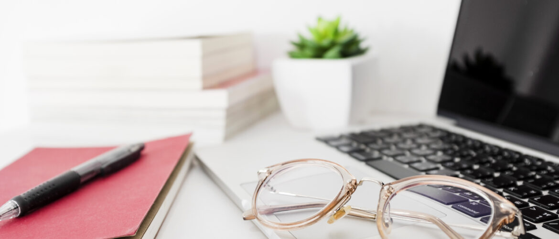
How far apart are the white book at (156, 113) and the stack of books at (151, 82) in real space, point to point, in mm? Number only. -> 26
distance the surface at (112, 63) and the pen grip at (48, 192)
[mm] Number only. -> 171
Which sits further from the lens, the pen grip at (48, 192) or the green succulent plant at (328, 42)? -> green succulent plant
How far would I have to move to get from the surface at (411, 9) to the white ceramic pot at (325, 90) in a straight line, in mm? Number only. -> 132
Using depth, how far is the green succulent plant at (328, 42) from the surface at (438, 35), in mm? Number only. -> 116
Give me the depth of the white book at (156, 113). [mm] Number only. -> 467
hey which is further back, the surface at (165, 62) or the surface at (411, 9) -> surface at (411, 9)
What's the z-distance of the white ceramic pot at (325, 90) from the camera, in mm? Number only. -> 466
